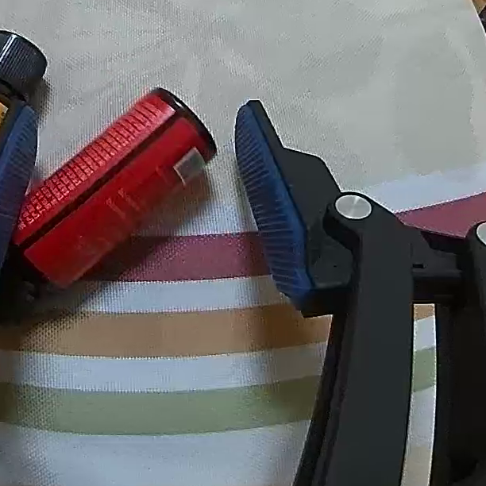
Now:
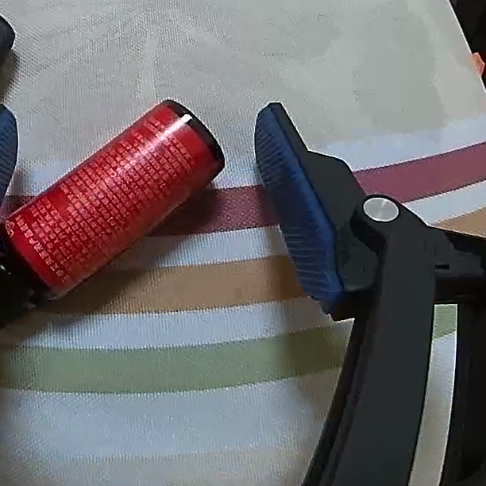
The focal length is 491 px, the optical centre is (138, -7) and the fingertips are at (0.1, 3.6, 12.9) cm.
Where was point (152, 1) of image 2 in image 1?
[191, 29]
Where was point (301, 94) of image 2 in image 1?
[333, 130]
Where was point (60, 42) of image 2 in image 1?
[95, 72]
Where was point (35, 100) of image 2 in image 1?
[68, 134]
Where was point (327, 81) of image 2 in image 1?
[364, 118]
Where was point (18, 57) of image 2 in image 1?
[50, 87]
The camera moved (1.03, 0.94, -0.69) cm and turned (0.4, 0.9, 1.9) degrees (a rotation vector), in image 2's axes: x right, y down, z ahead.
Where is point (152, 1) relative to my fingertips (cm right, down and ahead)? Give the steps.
Match in image 1: (191, 29)
Lens distortion: small
Corrected for the turn = (191, 29) rotated by (-0.4, -0.9, -1.9) degrees = (184, 31)
Disparity in x = 184 - 152 = 32 px
Pixels from centre = 184 - 138 = 46 px
Depth = (focal length · move right - pixels from centre · move ahead) / disparity = (491 · 1.03 - 46 · (-0.69)) / 32 = (505.73 - (-31.74)) / 32 = 537.47 / 32 = 16.8 cm
Right of the camera = (x - centre x) · depth / focal length = (152 - 138) · 16.8 / 491 = 0.5 cm
Down from the camera = (y - centre y) · depth / focal length = (1 - (-7)) · 16.8 / 491 = 0.3 cm
From the fingertips = (right, down, depth) - fingertips = (0.5, 0.3, 16.8) - (0.1, 3.6, 12.9) = (0.4, -3.3, 3.9) cm
Between the fingers? no
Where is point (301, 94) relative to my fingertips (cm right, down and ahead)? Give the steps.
Match in image 1: (333, 130)
Lens distortion: too large to triangulate
Estimated depth ≈ 13.7 cm
Right of the camera ≈ 4.8 cm
Down from the camera ≈ 3.0 cm
From the fingertips = (right, down, depth) - fingertips = (4.8, 3.0, 13.7) - (0.1, 3.6, 12.9) = (4.7, -0.6, 0.8) cm
Between the fingers? maybe
